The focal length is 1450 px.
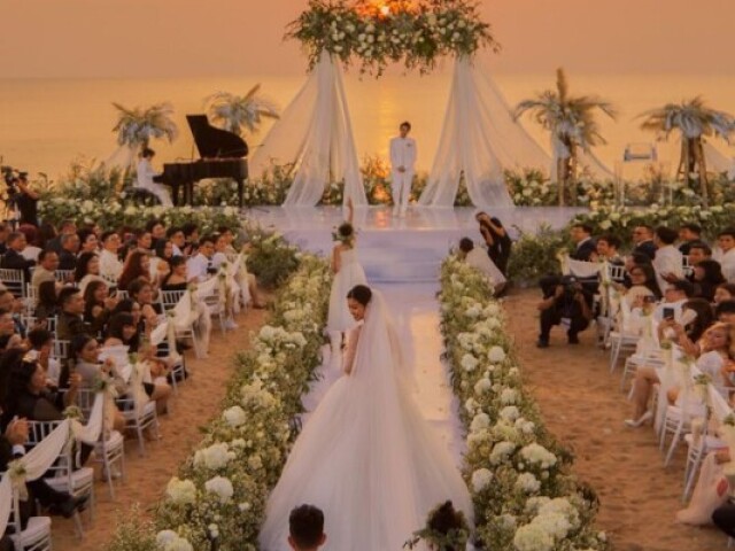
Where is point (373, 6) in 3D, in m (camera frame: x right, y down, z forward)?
(0.09, -3.81, 20.50)

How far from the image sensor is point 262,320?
15734 millimetres

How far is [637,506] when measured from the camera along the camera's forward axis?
9461 millimetres

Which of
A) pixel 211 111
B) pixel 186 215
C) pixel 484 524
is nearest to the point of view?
pixel 484 524

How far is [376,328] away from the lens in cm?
862

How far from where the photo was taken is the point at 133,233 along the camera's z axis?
53.6 feet

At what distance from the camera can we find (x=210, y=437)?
27.2 ft

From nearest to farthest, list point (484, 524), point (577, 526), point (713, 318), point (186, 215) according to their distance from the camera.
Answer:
1. point (577, 526)
2. point (484, 524)
3. point (713, 318)
4. point (186, 215)

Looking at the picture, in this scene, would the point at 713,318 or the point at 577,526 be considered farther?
the point at 713,318

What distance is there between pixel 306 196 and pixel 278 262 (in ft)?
12.7

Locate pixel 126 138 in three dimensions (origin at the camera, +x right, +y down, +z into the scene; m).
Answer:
(-3.69, -2.10, 22.20)

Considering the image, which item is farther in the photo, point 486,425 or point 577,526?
point 486,425

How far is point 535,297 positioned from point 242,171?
19.7ft

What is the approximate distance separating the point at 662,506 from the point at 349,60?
12.4 metres

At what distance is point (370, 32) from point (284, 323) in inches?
373

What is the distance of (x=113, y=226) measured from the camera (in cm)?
1905

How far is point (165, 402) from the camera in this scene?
11805 mm

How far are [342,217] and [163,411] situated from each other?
8921mm

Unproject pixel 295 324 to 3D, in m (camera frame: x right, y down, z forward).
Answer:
(-0.57, 0.39, 11.53)

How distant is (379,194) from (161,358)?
34.8ft

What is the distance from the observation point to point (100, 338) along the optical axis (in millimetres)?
11953

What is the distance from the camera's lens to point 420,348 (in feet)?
47.4

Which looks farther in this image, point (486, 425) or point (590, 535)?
point (486, 425)
